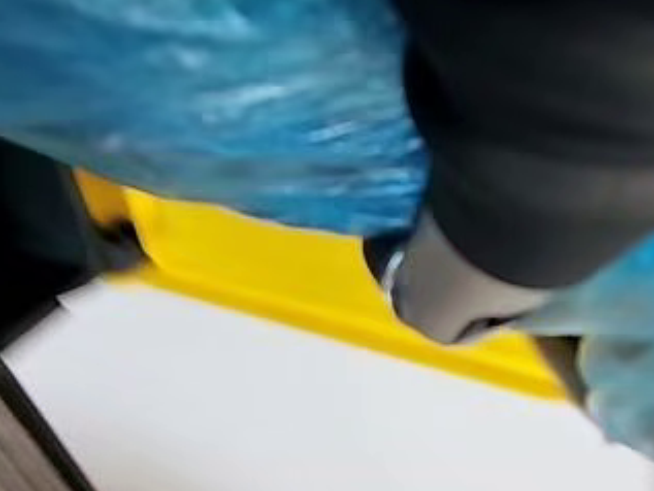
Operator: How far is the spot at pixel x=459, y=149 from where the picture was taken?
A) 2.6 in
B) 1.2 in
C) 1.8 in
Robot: A
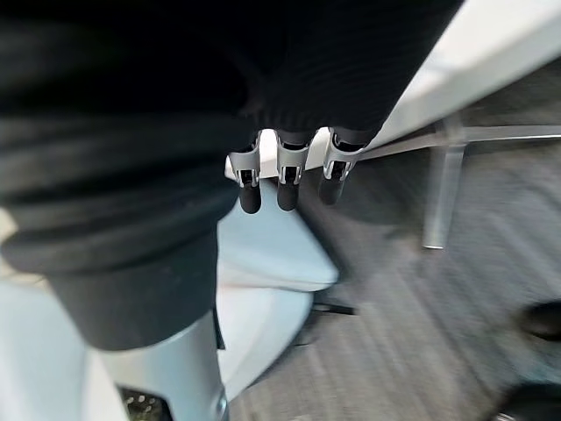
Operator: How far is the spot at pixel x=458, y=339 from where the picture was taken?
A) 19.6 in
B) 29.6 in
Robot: A
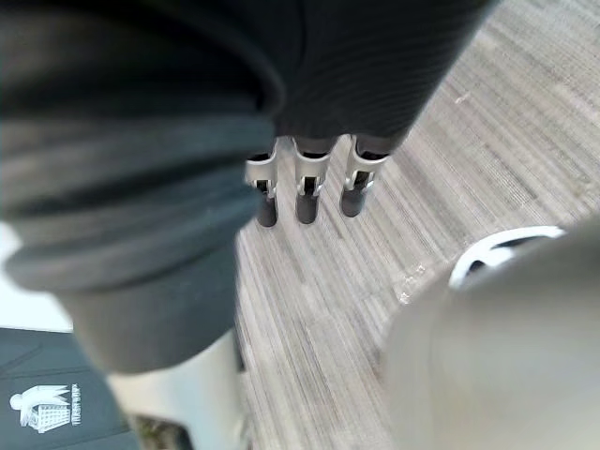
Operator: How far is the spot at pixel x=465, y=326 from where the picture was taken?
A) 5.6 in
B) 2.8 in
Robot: A
